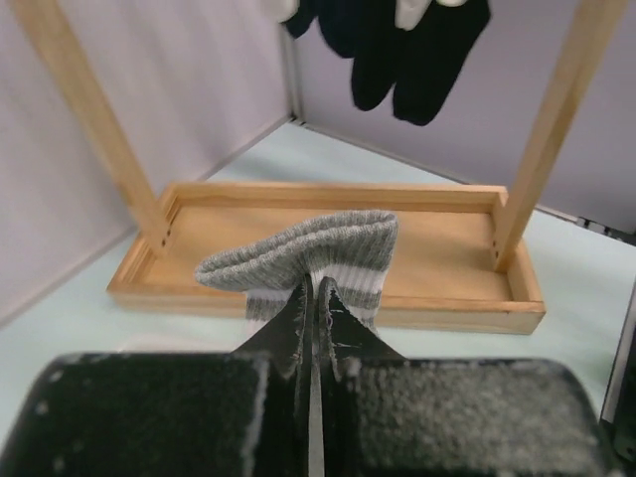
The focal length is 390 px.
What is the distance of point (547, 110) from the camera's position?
39.9cm

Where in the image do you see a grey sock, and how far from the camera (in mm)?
(303, 253), 135 mm

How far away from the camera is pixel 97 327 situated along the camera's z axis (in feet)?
1.791

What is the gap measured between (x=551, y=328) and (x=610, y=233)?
24.5 centimetres

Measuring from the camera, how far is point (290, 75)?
2.841ft

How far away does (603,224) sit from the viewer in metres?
0.642

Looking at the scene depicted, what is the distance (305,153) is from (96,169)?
0.383 meters

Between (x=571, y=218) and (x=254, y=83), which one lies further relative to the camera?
(x=254, y=83)

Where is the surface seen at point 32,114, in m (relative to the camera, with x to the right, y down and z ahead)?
(-0.381, -0.167, 0.506)

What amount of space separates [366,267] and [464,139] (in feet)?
2.128

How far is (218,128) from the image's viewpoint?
782 mm

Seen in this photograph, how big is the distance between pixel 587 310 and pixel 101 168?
740 millimetres

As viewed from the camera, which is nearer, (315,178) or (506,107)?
(506,107)

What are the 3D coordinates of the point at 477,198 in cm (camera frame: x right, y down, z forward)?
(25.0, -6.9, 61.9)

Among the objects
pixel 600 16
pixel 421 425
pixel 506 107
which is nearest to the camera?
pixel 421 425

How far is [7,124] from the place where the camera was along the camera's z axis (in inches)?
19.26

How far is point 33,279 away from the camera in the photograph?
59.0 centimetres

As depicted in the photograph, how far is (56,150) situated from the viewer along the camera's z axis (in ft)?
1.790
